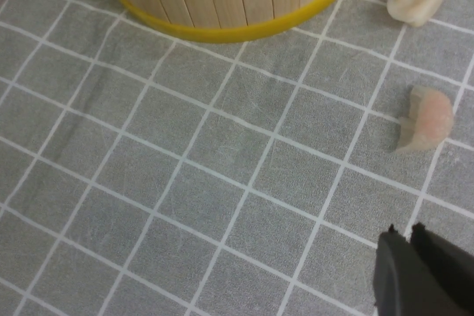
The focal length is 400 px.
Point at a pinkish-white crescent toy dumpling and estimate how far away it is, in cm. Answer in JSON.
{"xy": [427, 124], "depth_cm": 23.7}
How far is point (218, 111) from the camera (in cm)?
27.4
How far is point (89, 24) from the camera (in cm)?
31.1
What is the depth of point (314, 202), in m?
0.248
